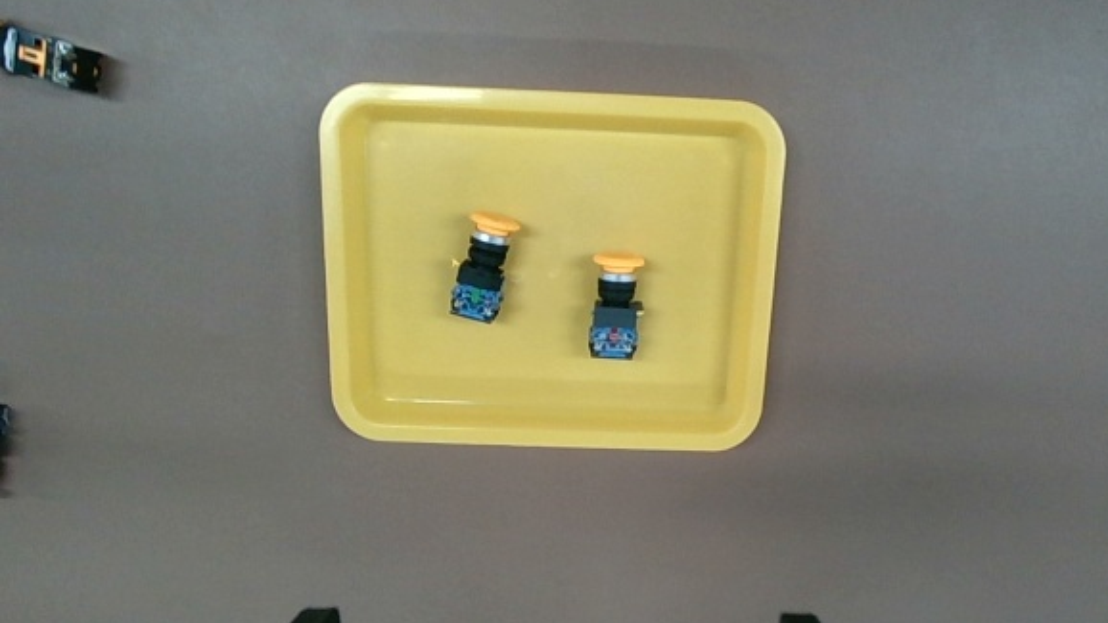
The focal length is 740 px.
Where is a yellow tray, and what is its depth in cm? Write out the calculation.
Position in the image: (671, 181)
Endpoints: (327, 260), (773, 278)
Size in pixels = √((773 − 327)² + (278 − 260)²) = 446 px
Actual size ≈ 33.2 cm
Distance from the camera = focal length × actual size ÷ size in pixels = 740 × 33.2 ÷ 446 = 55.1 cm
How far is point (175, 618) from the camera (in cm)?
64.3
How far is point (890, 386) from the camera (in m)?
0.61
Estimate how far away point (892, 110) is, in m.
0.56
